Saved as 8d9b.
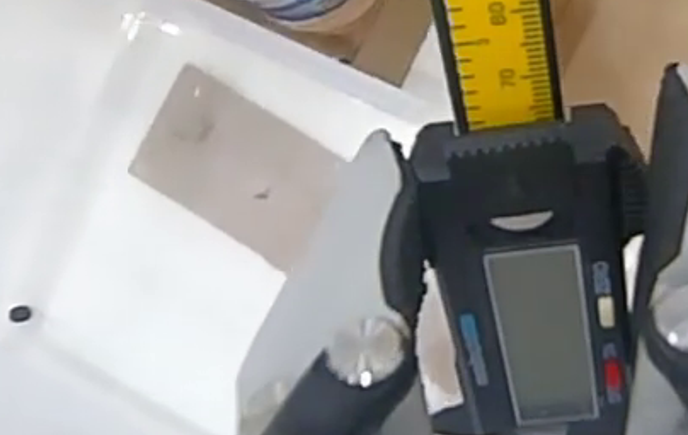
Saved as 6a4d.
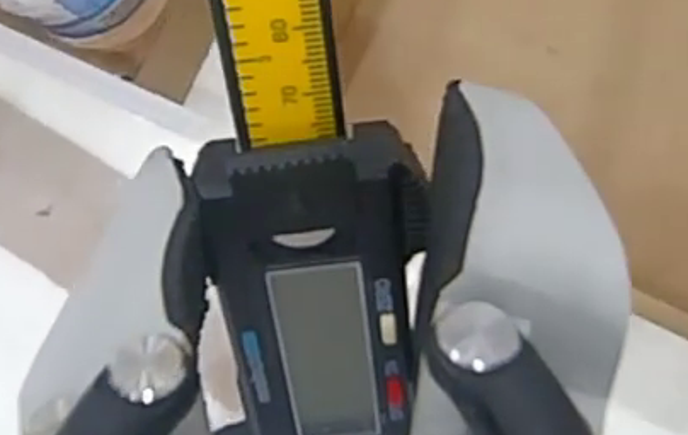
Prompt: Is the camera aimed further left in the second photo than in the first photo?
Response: no

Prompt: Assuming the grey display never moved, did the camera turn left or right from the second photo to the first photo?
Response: left

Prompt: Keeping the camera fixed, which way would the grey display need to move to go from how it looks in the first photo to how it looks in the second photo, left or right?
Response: left

